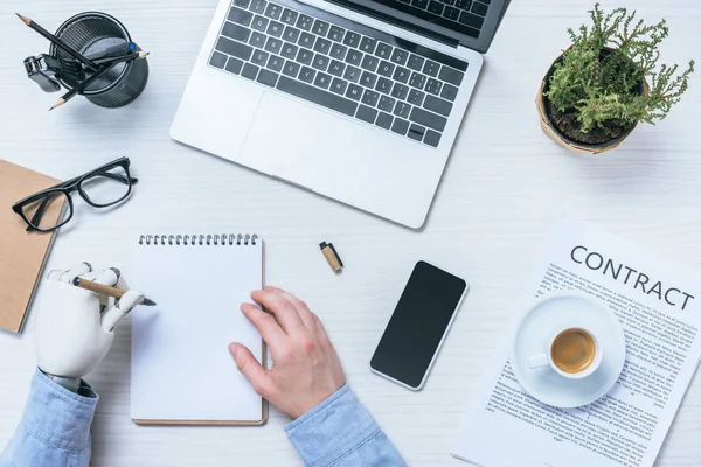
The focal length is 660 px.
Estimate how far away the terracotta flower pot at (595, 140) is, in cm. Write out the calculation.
Opposite edges: (543, 76), (616, 147)
Real size across the line of sight ≈ 12.6 cm
Size in the image = √((616 - 543)² + (147 - 76)²) = 102 px
Depth = focal length × real size / size in the image = 660 × 12.6 / 102 = 81.5 cm
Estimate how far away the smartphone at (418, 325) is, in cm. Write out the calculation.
Opposite edges: (444, 270), (393, 382)
Real size across the line of sight ≈ 15.9 cm
Size in the image = √((444 - 393)² + (382 - 270)²) = 123 px
Depth = focal length × real size / size in the image = 660 × 15.9 / 123 = 85.3 cm
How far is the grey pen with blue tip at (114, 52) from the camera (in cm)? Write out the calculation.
Opposite edges: (86, 56), (136, 46)
Real size across the line of sight ≈ 6.2 cm
Size in the image = √((136 - 86)² + (56 - 46)²) = 51 px
Depth = focal length × real size / size in the image = 660 × 6.2 / 51 = 80.2 cm
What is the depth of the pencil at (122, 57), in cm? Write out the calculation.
Opposite edges: (91, 62), (145, 51)
Real size across the line of sight ≈ 6.6 cm
Size in the image = √((145 - 91)² + (62 - 51)²) = 55 px
Depth = focal length × real size / size in the image = 660 × 6.6 / 55 = 79.2 cm
